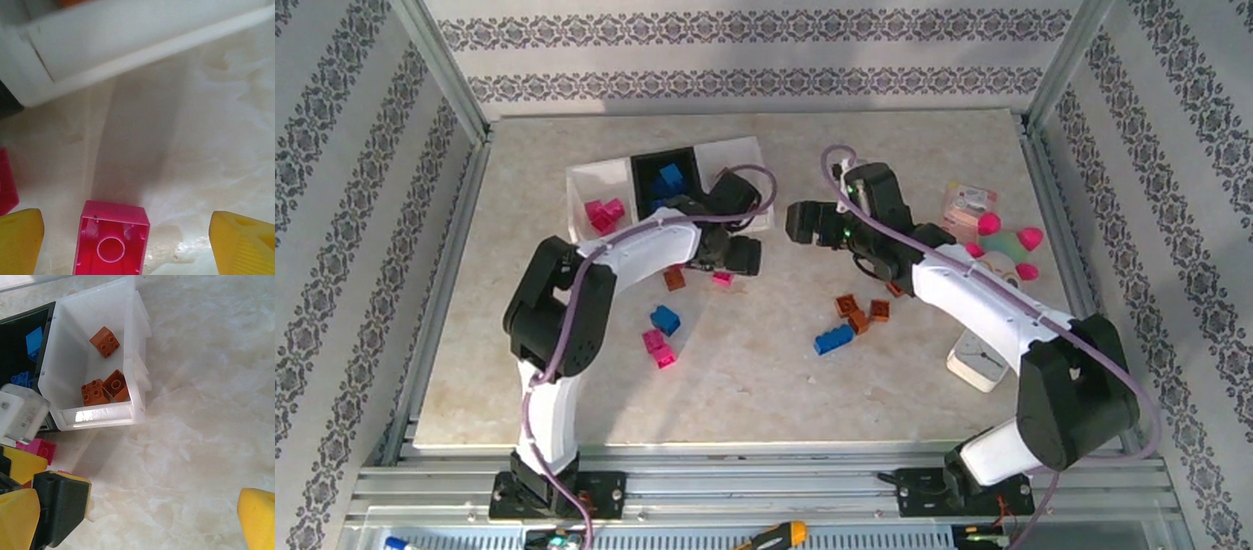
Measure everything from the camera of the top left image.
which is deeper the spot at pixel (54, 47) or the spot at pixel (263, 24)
The spot at pixel (263, 24) is deeper.
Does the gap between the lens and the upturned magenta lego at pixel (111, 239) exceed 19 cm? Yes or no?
no
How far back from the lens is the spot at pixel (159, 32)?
Roughly 8.4 cm.
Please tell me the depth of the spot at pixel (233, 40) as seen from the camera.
12.4 cm, roughly.
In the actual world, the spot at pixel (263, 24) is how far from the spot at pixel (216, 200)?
Estimated: 10.0 cm.
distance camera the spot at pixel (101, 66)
The depth is 8.4 cm.
